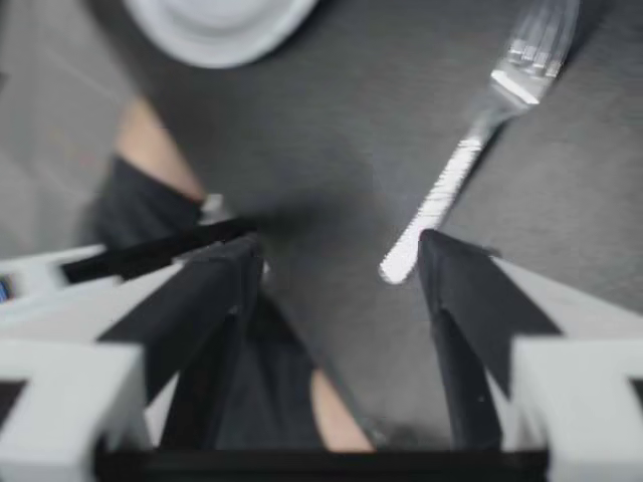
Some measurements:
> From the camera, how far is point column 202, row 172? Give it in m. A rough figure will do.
0.49 m.
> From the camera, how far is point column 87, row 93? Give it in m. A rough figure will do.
1.67 m.
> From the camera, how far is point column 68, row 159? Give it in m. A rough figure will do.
1.80 m.
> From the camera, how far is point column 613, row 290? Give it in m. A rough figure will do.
0.29 m.
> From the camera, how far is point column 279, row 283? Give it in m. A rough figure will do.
0.46 m.
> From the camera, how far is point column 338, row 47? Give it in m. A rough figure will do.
0.37 m.
